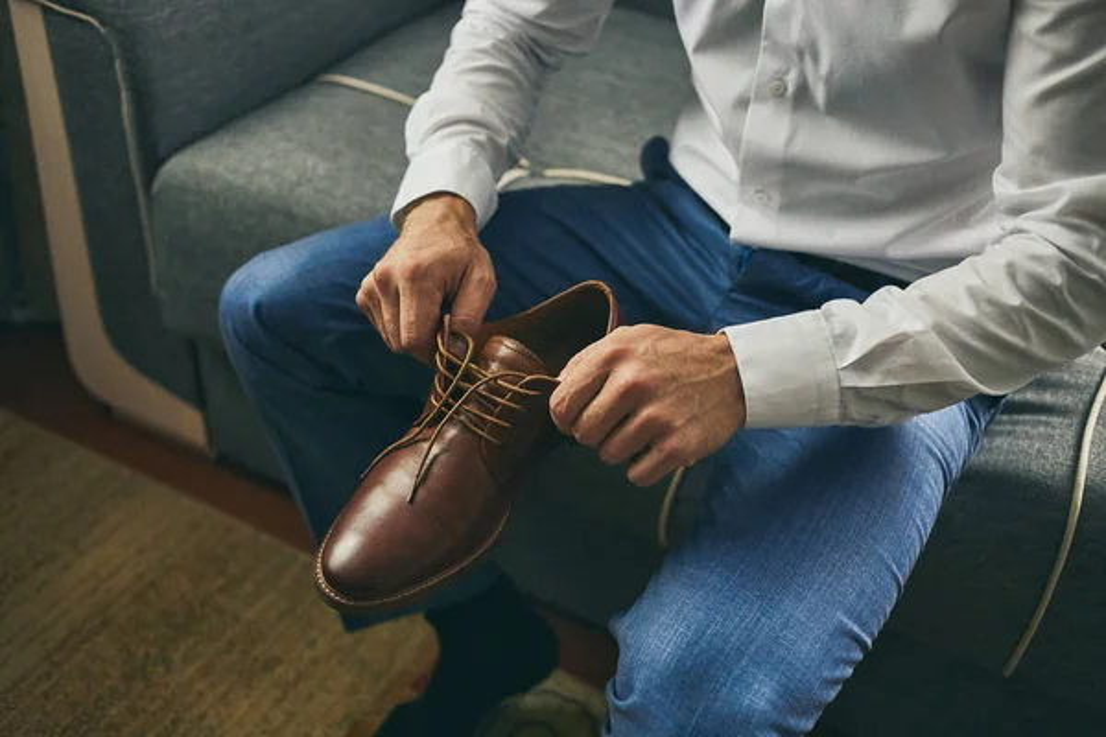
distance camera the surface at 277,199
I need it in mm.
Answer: 1361 mm.
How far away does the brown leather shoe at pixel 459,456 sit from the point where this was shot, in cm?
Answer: Around 108.8 cm.
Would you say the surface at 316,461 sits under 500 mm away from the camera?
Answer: No.
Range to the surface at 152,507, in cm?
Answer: Depth: 152.9 cm.
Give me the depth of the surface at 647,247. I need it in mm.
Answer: Roughly 1242 mm from the viewpoint.
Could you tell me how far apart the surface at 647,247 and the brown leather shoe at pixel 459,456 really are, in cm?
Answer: Estimated: 24.2 cm.
